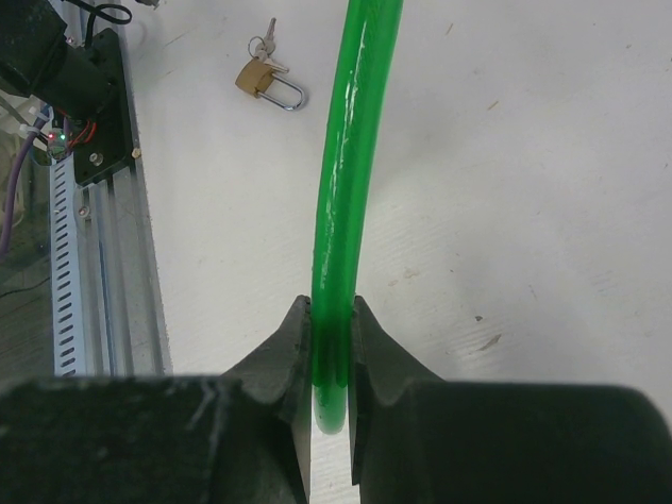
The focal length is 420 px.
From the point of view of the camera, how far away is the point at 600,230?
251 mm

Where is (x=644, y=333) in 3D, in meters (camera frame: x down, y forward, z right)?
(0.045, 0.228, 0.173)

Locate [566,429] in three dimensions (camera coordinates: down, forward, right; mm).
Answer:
(14, 32, 18)

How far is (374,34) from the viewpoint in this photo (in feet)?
0.300

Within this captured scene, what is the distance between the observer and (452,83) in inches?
12.37

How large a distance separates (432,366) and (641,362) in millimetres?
114

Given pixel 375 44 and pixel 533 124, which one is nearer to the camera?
pixel 375 44

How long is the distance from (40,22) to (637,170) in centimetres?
47.7

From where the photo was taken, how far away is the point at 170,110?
1.359 feet

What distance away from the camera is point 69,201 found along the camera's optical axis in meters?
0.432

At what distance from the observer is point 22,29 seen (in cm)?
34.6

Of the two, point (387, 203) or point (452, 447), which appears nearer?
point (452, 447)

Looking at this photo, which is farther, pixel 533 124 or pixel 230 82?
pixel 230 82

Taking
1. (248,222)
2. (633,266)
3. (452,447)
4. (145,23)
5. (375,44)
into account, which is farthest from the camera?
(145,23)

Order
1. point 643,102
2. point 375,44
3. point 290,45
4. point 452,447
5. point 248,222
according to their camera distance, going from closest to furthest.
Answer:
point 452,447
point 375,44
point 643,102
point 248,222
point 290,45

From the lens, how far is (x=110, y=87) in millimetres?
438

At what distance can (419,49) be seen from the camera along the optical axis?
0.333 meters

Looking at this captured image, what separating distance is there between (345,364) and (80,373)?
33.9cm

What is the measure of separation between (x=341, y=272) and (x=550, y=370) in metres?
0.191

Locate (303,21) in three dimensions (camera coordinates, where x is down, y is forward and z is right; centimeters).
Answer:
(-21.5, 38.6, -3.0)

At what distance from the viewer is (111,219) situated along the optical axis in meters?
0.403

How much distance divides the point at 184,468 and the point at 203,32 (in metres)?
0.486

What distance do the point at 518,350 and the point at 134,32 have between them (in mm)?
515
